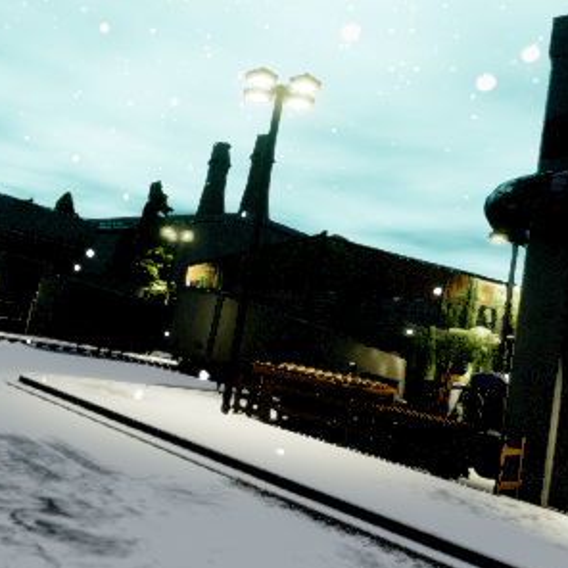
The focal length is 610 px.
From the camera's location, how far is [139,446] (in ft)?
38.3

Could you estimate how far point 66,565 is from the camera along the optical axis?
545cm

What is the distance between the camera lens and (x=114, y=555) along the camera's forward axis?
19.6ft

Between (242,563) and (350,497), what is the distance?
349 centimetres

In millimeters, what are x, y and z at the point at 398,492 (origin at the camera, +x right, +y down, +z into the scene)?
(1863, 3682, 11527)

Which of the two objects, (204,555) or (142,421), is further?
(142,421)

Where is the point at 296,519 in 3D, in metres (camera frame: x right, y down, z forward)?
(0.09, 3.38, 9.08)

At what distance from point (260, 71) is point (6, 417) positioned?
1173 cm

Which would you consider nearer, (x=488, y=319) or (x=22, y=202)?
(x=488, y=319)

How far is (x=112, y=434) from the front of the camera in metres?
12.2

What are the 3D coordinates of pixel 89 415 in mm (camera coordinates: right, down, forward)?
(-4526, 3041, 13530)

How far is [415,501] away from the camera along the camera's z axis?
11.0 m

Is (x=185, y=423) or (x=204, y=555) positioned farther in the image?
(x=185, y=423)

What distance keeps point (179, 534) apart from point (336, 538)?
95.5 inches

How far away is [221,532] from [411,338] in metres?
29.2

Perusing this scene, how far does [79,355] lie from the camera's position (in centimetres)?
3277

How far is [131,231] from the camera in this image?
72208mm

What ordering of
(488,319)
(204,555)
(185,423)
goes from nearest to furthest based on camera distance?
(204,555)
(185,423)
(488,319)

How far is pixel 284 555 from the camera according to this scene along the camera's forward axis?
7315 millimetres

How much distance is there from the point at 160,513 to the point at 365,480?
520 cm

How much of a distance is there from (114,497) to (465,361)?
28.2 m

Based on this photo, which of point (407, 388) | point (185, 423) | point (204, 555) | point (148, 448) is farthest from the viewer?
point (407, 388)

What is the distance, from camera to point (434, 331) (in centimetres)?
3505
